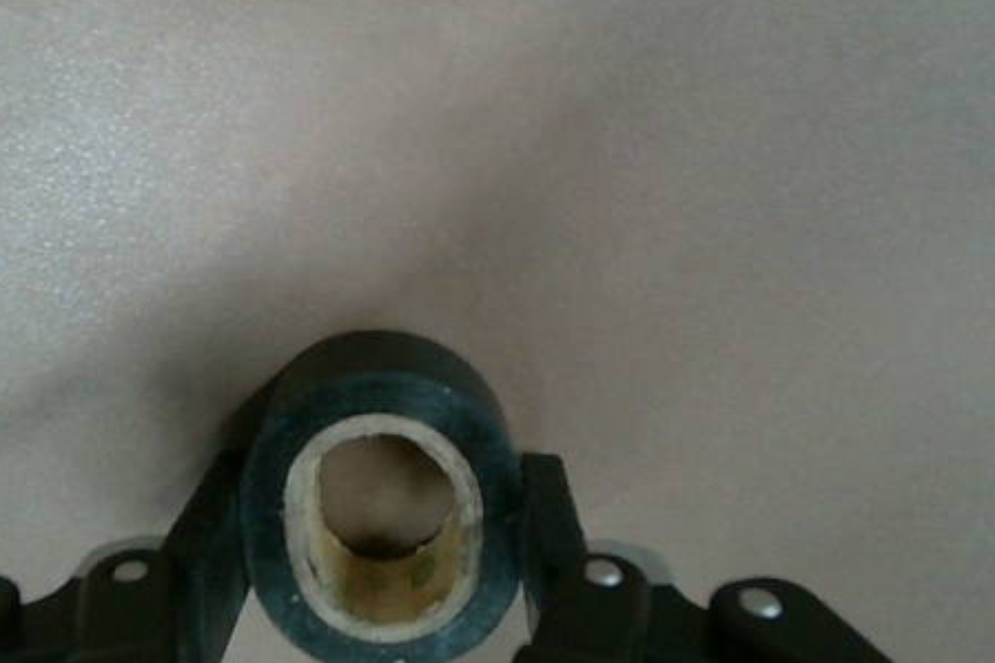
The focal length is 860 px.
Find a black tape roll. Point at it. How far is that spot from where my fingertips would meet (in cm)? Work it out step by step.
Where the fingertips would meet: pixel (387, 536), depth ≈ 16.4 cm
Black tape roll: pixel (382, 617), depth ≈ 14.3 cm
Ahead = object depth - fingertip depth = 14.3 - 16.4 = -2.1 cm
Right of the fingertips ≈ 0.0 cm
Down from the fingertips ≈ 0.6 cm
Distance = sqrt(ahead^2 + right^2 + down^2) = sqrt((-2.1)^2 + 0.0^2 + 0.6^2) = 2.2 cm
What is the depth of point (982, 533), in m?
0.170
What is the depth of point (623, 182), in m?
0.148
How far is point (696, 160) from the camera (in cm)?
14.8
